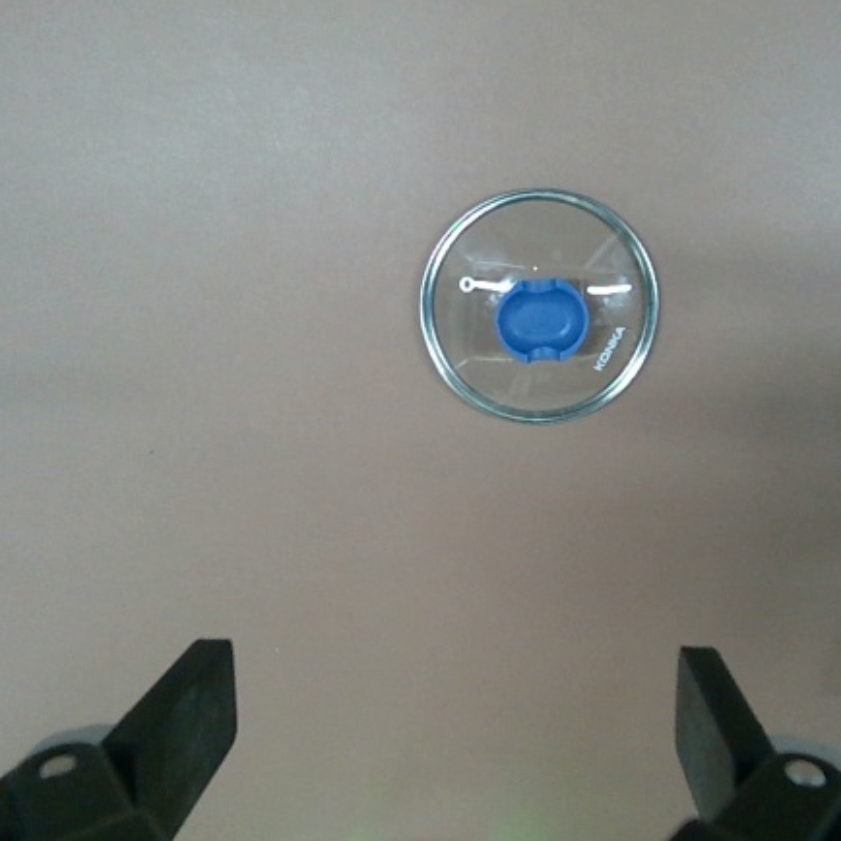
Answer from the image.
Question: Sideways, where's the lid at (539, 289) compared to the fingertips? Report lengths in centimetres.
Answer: right by 3.3cm

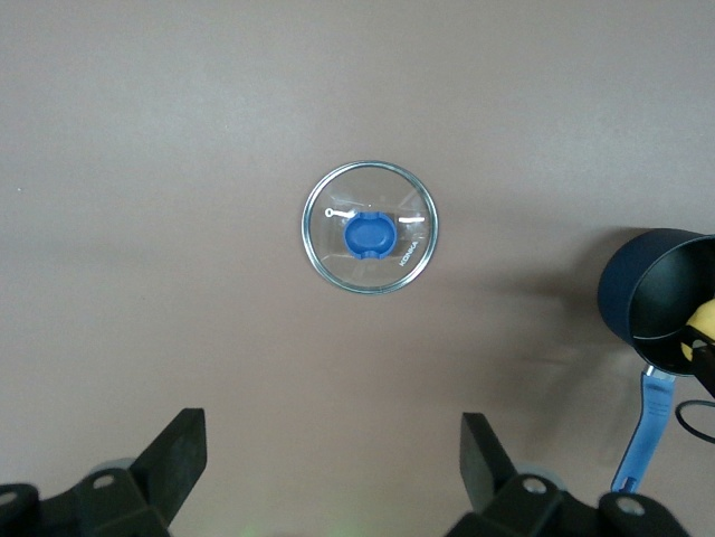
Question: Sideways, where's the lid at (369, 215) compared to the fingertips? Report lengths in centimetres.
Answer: right by 1.9cm

